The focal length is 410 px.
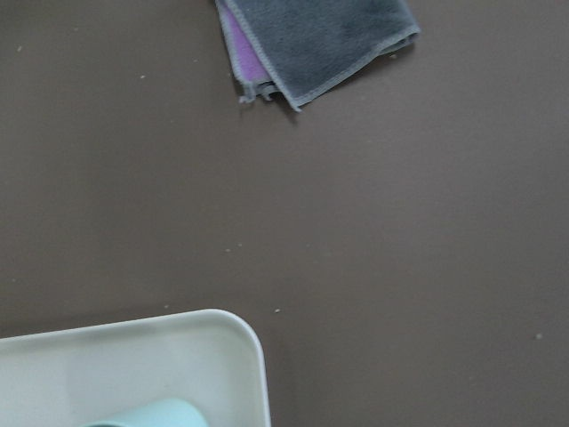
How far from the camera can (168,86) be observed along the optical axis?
309 millimetres

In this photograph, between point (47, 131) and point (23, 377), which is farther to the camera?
point (47, 131)

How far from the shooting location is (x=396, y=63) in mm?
294

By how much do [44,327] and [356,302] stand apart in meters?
0.218

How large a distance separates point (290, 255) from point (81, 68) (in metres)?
0.218

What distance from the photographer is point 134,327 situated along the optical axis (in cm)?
27.9

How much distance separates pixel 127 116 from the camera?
0.309 metres

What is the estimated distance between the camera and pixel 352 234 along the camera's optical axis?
27.8 cm

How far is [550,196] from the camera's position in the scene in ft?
0.882

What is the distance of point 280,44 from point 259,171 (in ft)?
0.305

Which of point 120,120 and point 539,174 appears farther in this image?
point 120,120

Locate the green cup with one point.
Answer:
(152, 416)

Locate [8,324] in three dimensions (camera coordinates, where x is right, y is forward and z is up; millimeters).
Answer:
(-197, 291, -80)

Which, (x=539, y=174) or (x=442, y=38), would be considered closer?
(x=539, y=174)

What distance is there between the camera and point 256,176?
29.1 centimetres

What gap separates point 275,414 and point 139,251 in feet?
0.469

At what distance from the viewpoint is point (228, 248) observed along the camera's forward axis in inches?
11.20

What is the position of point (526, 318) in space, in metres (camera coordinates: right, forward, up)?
(0.152, 0.258, -0.067)
